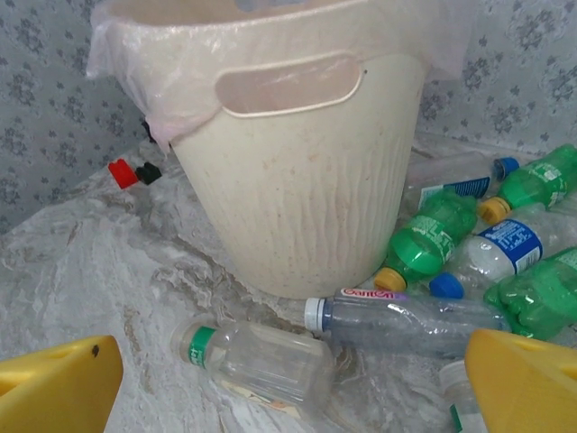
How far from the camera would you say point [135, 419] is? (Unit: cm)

33.5

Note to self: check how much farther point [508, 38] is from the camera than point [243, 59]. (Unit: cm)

28.2

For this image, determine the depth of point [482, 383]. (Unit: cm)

8.7

